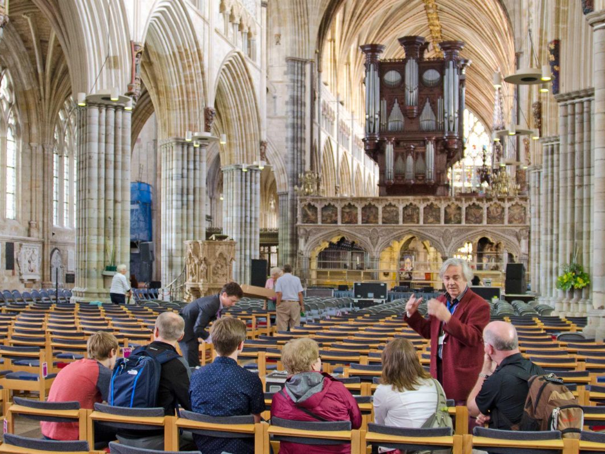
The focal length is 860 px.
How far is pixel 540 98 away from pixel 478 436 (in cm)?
2565

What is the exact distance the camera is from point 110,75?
75.0 feet

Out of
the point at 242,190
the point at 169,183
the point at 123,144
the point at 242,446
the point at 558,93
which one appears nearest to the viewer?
the point at 242,446

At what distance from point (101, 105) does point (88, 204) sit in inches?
103

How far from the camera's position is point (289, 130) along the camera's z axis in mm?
37872

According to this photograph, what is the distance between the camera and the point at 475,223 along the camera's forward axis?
121 feet

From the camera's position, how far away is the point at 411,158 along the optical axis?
4189 centimetres

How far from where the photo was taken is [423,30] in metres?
61.1

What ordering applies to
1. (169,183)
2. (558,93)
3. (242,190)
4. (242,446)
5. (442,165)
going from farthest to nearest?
1. (442,165)
2. (242,190)
3. (169,183)
4. (558,93)
5. (242,446)

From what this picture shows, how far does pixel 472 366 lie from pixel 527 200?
32689 millimetres

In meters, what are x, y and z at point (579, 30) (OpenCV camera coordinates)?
(6.12, -4.34, 19.21)

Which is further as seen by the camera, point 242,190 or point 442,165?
point 442,165

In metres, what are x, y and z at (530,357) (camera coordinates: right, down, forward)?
(2.08, 1.19, 7.92)

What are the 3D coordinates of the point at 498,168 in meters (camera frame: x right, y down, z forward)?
(11.05, -3.32, 48.99)

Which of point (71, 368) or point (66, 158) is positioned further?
point (66, 158)

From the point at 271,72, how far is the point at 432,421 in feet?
113

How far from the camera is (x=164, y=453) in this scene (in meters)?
3.83

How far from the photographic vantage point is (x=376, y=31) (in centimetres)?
5519

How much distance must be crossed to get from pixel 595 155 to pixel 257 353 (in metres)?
7.88

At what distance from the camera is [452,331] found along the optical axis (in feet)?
16.6

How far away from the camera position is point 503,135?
90.0 ft

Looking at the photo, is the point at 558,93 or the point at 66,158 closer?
the point at 558,93

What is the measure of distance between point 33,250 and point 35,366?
82.4ft
